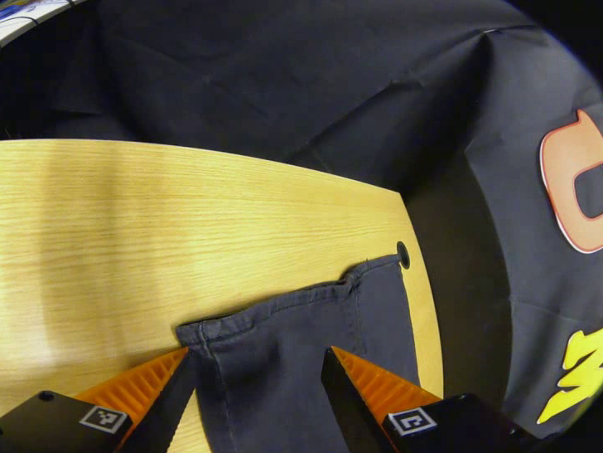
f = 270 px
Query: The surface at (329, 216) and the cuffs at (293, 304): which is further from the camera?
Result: surface at (329, 216)
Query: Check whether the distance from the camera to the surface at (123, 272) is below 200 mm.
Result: yes
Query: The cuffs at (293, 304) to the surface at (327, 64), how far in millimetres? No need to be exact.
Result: 544
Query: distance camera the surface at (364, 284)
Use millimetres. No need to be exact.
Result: 317
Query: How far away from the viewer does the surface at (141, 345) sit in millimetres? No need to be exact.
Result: 125
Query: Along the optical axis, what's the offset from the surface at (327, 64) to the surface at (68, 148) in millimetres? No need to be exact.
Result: -346
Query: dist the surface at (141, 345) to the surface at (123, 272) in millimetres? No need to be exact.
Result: 54
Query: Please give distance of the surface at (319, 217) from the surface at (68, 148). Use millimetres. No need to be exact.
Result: 271
